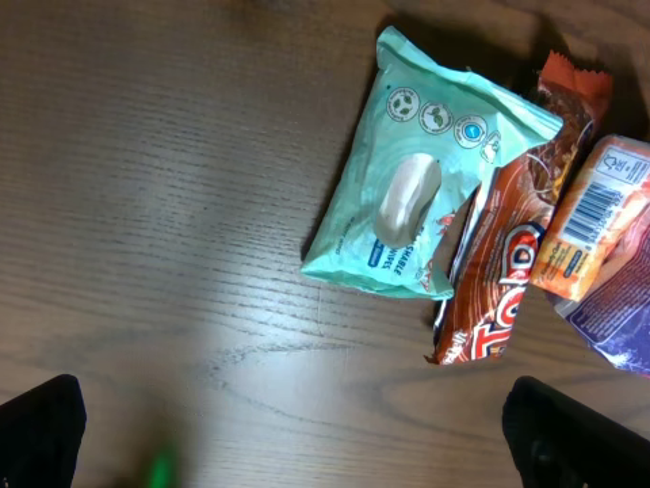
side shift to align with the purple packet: right by 0.170 meters
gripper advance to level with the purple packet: 0.101 meters
